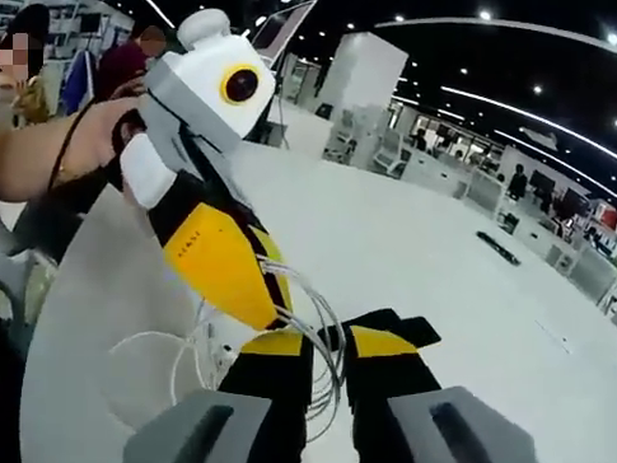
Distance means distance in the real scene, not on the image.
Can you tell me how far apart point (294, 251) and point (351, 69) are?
4514 mm

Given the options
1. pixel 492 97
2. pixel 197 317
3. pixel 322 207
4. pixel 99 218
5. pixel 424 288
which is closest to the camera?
pixel 197 317

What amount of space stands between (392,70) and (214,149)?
490.4 cm

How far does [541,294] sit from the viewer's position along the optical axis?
1.449 feet

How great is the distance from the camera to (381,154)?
3.39 meters

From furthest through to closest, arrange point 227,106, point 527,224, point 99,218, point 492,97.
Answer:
point 492,97 → point 527,224 → point 99,218 → point 227,106

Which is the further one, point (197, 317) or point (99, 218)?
point (99, 218)

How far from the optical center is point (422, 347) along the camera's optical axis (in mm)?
217

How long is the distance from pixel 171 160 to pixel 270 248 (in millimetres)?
61

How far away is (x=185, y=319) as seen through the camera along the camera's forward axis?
0.17 meters

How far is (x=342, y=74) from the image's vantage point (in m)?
4.01

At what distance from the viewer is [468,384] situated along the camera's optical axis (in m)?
0.18

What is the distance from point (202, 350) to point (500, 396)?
26.2 cm

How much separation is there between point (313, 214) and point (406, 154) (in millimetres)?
3194

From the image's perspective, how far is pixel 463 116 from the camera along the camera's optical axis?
4199 mm

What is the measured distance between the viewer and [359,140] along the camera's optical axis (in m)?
3.81

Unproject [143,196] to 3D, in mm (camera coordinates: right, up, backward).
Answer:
(-67, 13, -94)

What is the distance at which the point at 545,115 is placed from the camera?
289.4 cm

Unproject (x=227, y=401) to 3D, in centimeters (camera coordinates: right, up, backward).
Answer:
(-2.2, -4.5, -5.9)

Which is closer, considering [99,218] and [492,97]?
[99,218]

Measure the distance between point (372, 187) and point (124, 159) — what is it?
0.61 metres

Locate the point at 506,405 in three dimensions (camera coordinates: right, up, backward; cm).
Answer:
(18.2, -17.2, -16.3)
